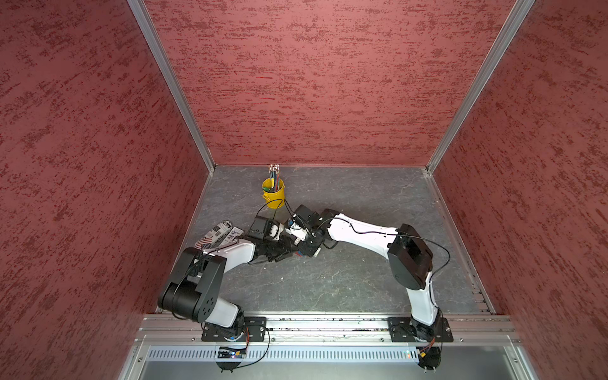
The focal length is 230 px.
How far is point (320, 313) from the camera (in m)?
0.80
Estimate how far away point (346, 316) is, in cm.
79.1
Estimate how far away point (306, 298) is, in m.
0.82
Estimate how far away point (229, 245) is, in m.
0.59
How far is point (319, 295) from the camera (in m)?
0.83
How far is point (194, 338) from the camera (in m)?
0.74
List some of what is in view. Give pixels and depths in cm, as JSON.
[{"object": "aluminium front rail", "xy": [285, 331], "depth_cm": 76.8}, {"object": "coloured pencils bundle", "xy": [275, 174], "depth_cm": 97.7}]
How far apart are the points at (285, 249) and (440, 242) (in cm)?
65.5
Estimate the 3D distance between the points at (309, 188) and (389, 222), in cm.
40.9
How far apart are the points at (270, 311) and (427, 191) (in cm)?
89.5
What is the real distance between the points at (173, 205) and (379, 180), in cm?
95.0
